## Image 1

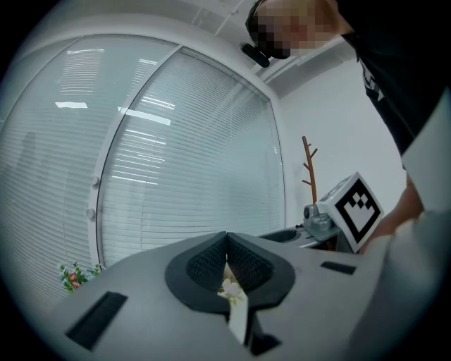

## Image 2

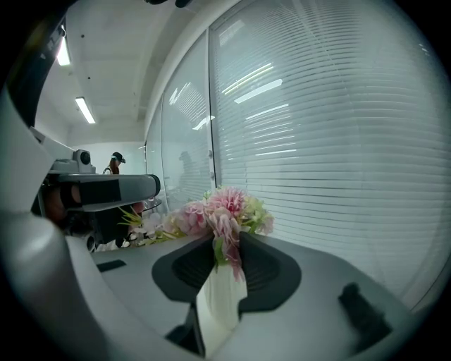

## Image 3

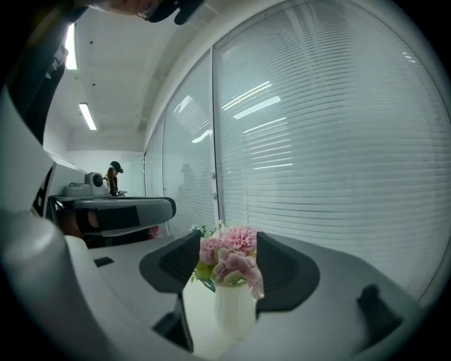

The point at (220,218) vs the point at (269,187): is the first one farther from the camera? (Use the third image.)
Yep.

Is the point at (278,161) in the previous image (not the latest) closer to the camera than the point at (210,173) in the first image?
Yep.

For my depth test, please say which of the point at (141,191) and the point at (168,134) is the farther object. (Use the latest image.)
point at (141,191)

